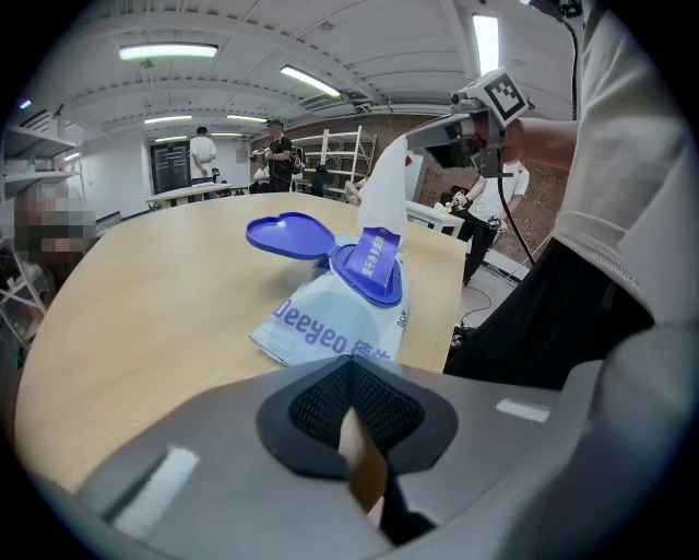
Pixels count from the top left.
- Distance of pixel (356, 132) from the lens in feet? Tell me briefly.
- Depth: 9.3 ft.
- Estimate the distance between the camera and pixel (359, 131). (Unit: feet) Tell me briefly.
- 9.2 ft from the camera.
- Pixel (356, 132) to pixel (368, 161), how far in feet? Tell me briefly.
- Estimated: 2.6 ft.
- What's the distance to pixel (368, 161) from the camera position in feet? Tell me briefly.
- 11.6 ft or so.
